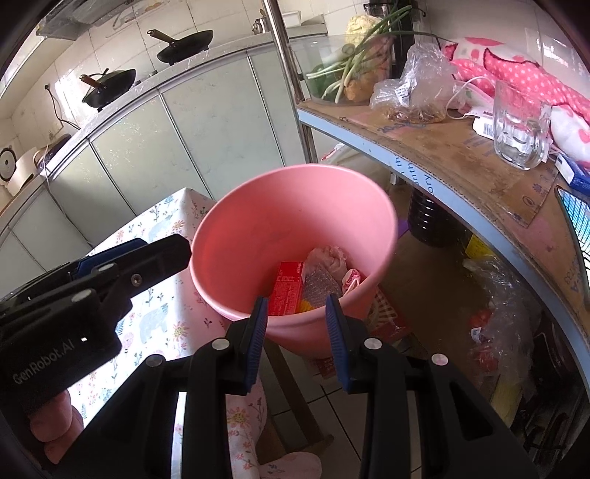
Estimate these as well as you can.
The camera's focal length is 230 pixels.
Input: How far off is the shelf seen at (461, 158) from the spot at pixel (166, 95)?
Output: 39.6 inches
Input: How far off is the shelf seen at (461, 158) from whoever took this picture?
Output: 7.6 inches
Input: Identify whichever of the spot at pixel (166, 95) and the spot at pixel (250, 261) lies farther from the camera.
Output: the spot at pixel (166, 95)
Input: What's the range from the camera to the spot at pixel (455, 134)?
Output: 9.0 inches
